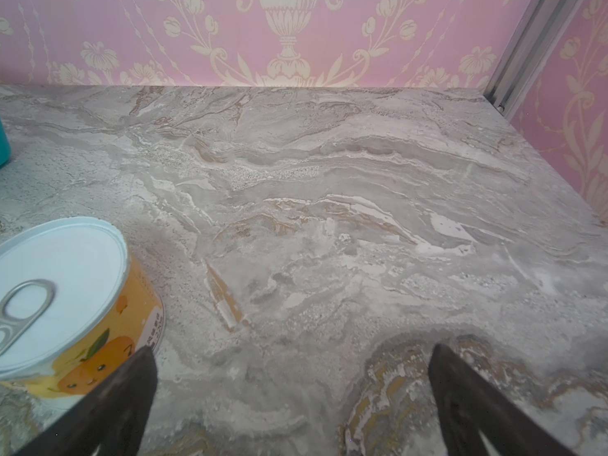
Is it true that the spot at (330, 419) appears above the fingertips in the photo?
No.
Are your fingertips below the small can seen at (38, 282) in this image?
Yes.
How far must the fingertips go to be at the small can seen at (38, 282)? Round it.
Roughly 0.12 metres.
